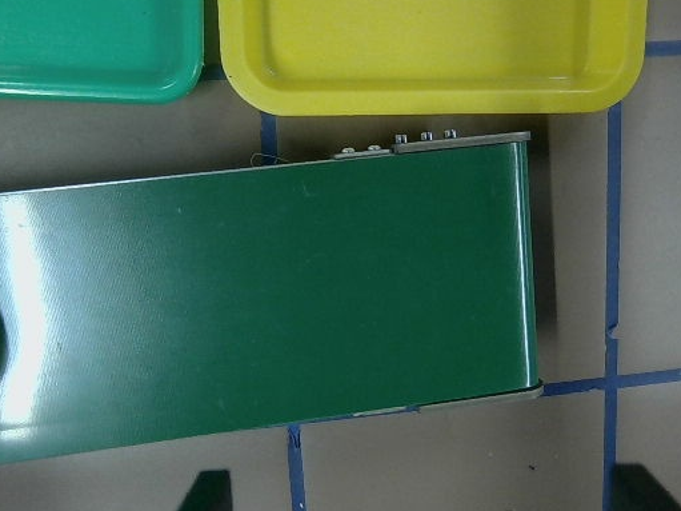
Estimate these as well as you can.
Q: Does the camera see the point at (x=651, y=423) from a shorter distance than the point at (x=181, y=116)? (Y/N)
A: N
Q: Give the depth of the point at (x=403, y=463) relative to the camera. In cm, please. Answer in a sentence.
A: From the lens, the point at (x=403, y=463) is about 45.3 centimeters away.
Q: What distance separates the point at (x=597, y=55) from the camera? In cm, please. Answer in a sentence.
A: By my estimate, the point at (x=597, y=55) is 39.8 centimeters from the camera.
